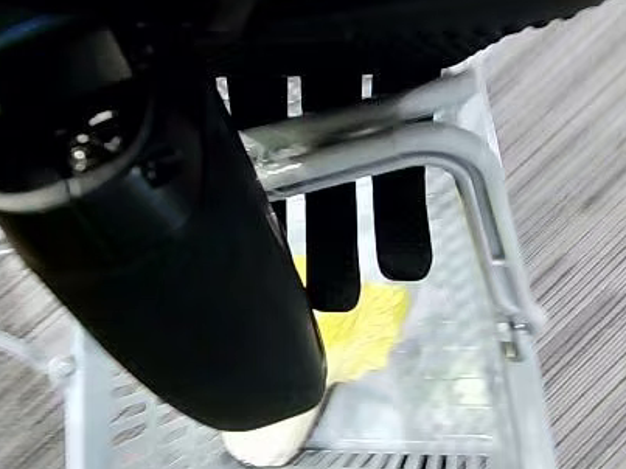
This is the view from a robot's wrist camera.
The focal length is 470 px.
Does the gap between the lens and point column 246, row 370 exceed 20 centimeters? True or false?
False.
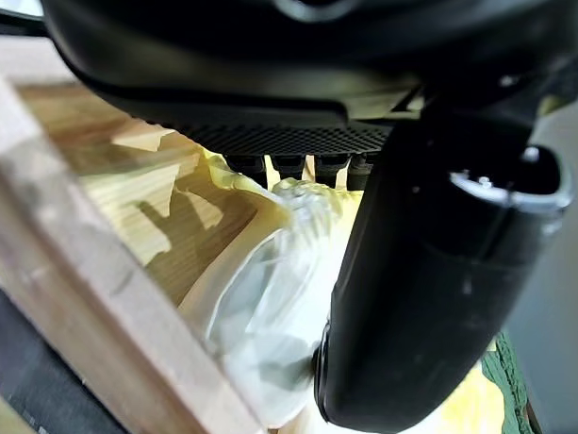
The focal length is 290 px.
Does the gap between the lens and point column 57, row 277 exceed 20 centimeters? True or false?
False.
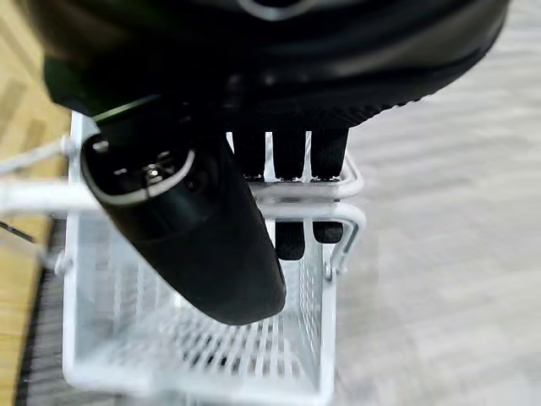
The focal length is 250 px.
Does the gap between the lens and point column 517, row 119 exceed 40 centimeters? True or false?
True.
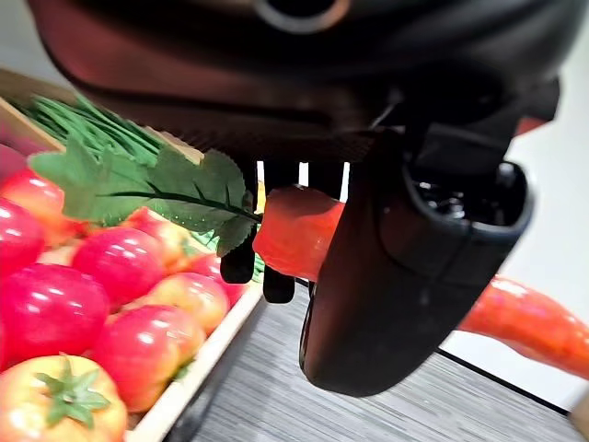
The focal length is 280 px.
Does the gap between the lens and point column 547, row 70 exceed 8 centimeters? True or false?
False.
